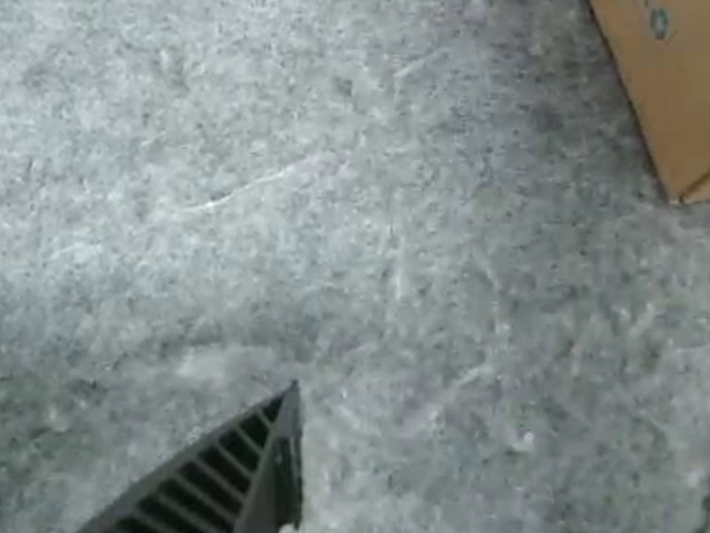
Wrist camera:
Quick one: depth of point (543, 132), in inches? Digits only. 8.8
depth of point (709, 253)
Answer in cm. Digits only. 21.6
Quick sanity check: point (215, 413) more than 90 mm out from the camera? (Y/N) Y
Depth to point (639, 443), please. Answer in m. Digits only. 0.198
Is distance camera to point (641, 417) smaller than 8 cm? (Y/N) N
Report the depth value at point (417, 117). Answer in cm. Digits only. 21.9
